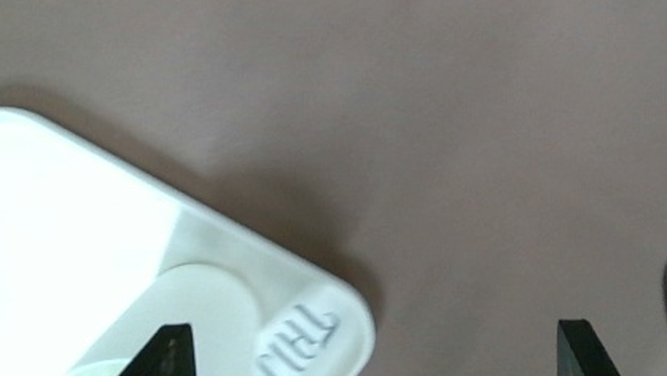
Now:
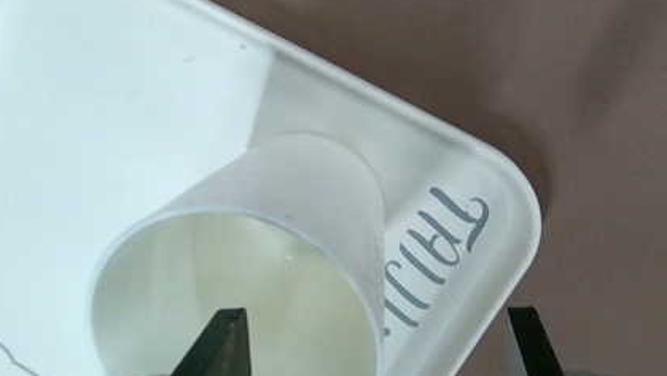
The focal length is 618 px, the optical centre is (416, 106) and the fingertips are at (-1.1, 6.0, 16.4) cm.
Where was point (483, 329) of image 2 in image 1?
out of view
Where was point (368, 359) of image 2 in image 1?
out of view
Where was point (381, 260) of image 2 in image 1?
[252, 357]
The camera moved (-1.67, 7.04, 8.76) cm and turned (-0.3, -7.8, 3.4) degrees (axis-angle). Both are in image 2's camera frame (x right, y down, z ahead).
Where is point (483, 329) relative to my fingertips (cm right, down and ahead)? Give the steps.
Same point in image 1: out of view, so can't triangulate
Depth by eye ≈ 23.1 cm
Right of the camera = (x − centre x) × depth ÷ focal length = (483 − 416) × 23.1 ÷ 618 = 2.5 cm
Down from the camera = (y − centre y) × depth ÷ focal length = (329 − 106) × 23.1 ÷ 618 = 8.3 cm
From the fingertips = (right, down, depth) − fingertips = (2.5, 8.3, 23.1) − (-1.1, 6.0, 16.4) = (3.6, 2.3, 6.7) cm
Between the fingers? no
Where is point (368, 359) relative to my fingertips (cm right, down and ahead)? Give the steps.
Same point in image 1: out of view, so can't triangulate
Depth by eye ≈ 17.3 cm
Right of the camera = (x − centre x) × depth ÷ focal length = (368 − 416) × 17.3 ÷ 618 = -1.3 cm
Down from the camera = (y − centre y) × depth ÷ focal length = (359 − 106) × 17.3 ÷ 618 = 7.1 cm
From the fingertips = (right, down, depth) − fingertips = (-1.3, 7.1, 17.3) − (-1.1, 6.0, 16.4) = (-0.2, 1.1, 0.9) cm
Between the fingers? maybe
